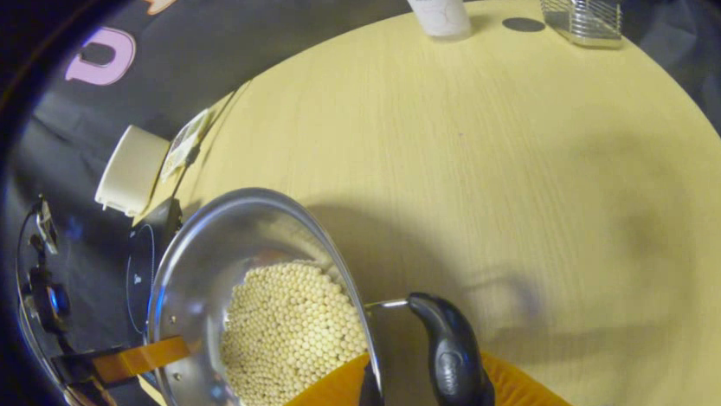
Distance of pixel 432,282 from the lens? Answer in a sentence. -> By my estimate, pixel 432,282 is 6.9 in from the camera.
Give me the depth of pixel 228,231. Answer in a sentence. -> The distance between the lens and pixel 228,231 is 8.8 in.
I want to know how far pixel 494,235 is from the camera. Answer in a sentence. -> The camera is separated from pixel 494,235 by 6.6 in.
